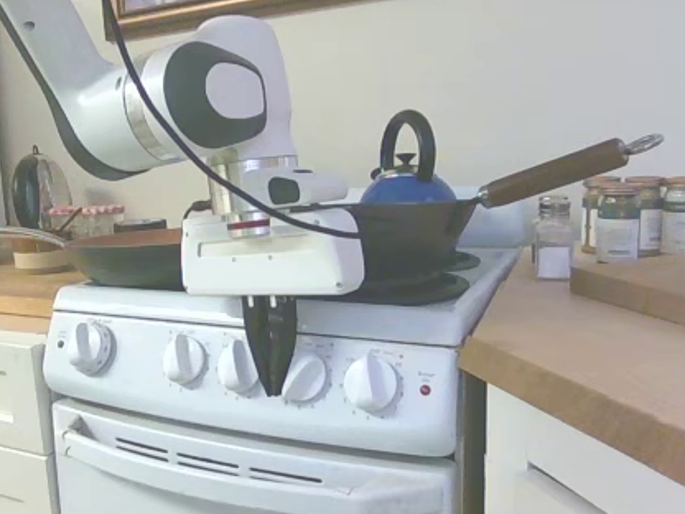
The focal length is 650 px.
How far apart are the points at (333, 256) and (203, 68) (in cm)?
18.4
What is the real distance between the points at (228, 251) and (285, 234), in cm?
7.3
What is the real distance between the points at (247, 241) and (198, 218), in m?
0.079
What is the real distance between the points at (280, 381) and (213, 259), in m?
0.134
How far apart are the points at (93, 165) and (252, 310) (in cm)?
19.9
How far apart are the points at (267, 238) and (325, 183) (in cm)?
7.7
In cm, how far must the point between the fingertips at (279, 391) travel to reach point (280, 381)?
1.8
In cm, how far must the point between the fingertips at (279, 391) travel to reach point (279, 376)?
2.4
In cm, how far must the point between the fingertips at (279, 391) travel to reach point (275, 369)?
2.8
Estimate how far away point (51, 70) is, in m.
0.542
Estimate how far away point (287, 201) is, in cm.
55.4
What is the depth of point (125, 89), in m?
0.515
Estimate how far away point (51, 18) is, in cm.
52.9
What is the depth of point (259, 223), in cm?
58.8
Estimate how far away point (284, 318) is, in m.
0.606
